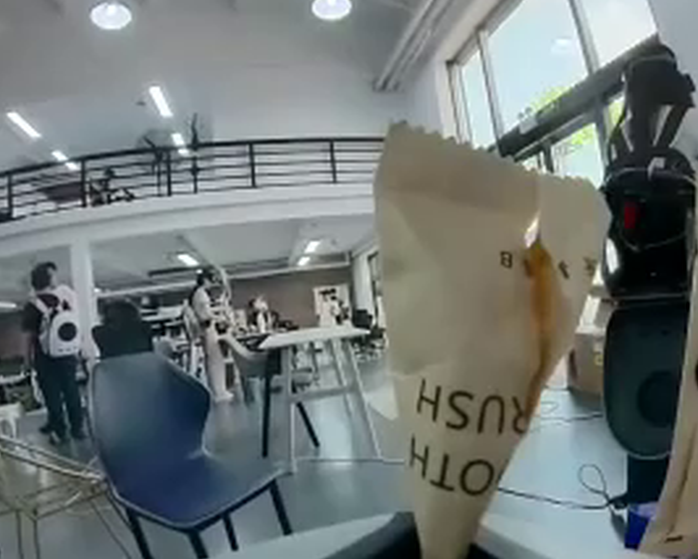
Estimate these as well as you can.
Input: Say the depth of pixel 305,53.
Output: 6135mm.
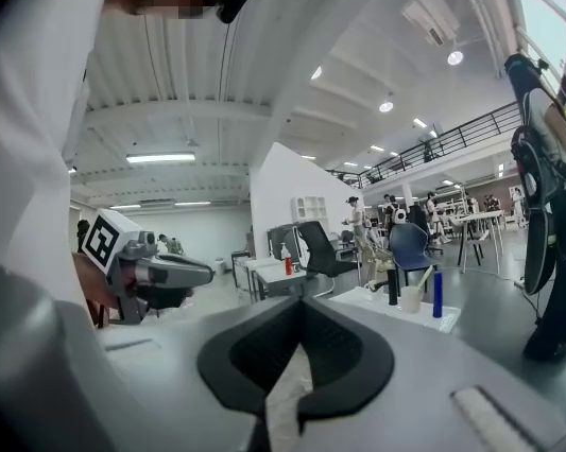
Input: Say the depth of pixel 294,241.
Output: 2863mm.
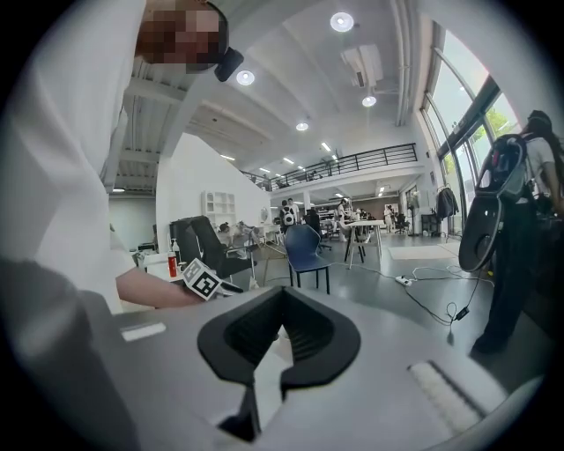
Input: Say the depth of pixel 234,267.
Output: 1268mm.
